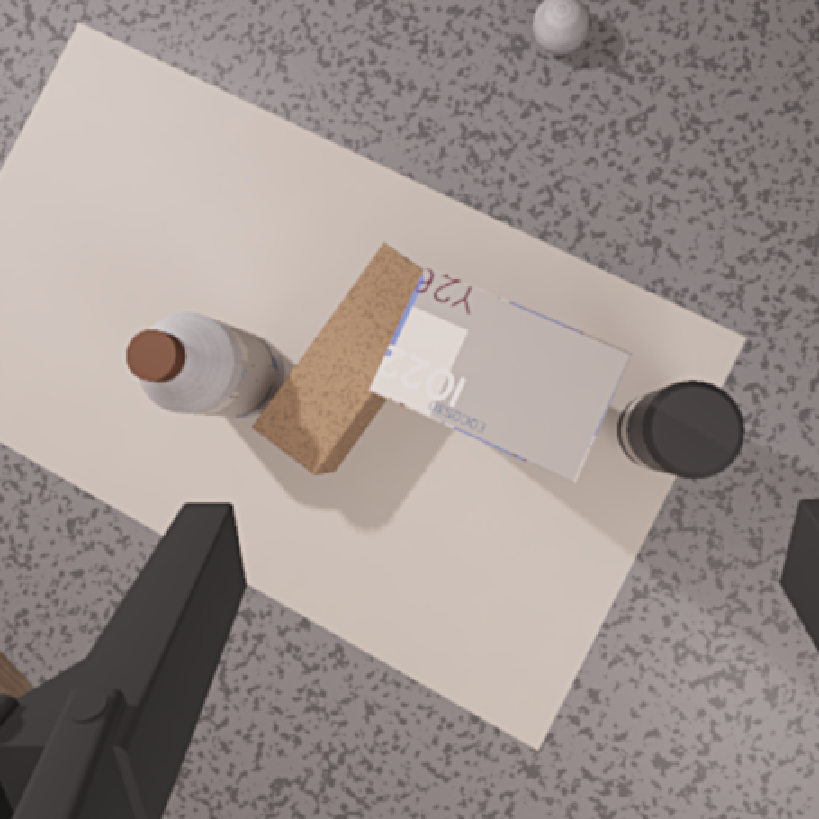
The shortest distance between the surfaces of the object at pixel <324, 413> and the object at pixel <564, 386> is 1.1 inches.
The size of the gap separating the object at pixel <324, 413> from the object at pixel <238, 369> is 0.5 inches.
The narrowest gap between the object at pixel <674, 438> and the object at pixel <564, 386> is 1.1 inches.
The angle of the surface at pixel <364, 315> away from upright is 90 deg.
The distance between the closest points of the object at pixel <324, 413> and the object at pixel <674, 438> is 5.6 inches.
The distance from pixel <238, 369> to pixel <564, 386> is 10.0 inches.
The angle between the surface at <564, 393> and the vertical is 90 deg.
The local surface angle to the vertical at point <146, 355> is 90 deg.
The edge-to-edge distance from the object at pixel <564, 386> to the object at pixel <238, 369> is 4.8 inches.
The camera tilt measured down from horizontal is 80 deg.
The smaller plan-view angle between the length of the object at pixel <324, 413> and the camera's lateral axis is 54 deg.
